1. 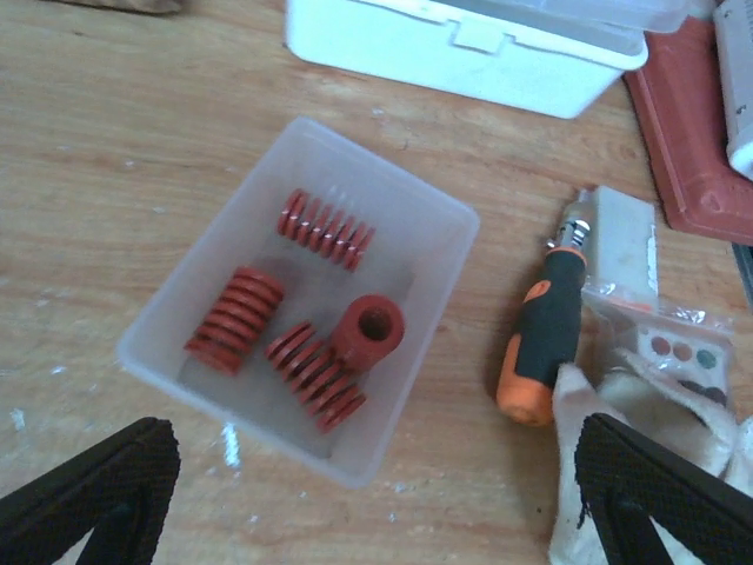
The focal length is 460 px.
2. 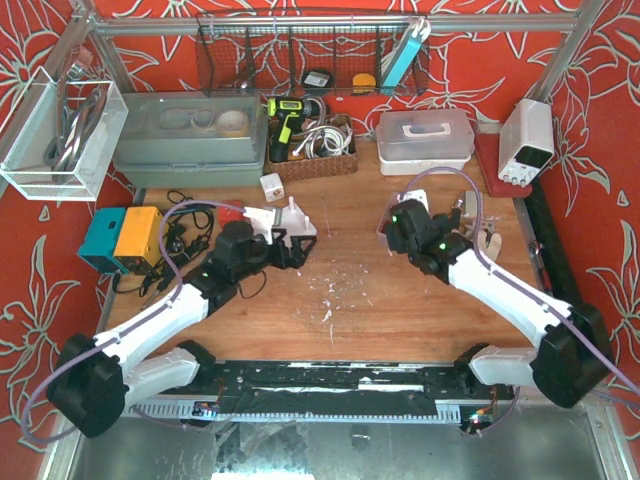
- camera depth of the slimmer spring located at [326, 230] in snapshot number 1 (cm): 26
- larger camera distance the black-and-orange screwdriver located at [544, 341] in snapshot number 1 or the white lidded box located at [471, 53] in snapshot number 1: white lidded box
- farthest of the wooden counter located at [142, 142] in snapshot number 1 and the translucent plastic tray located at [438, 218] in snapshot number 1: wooden counter
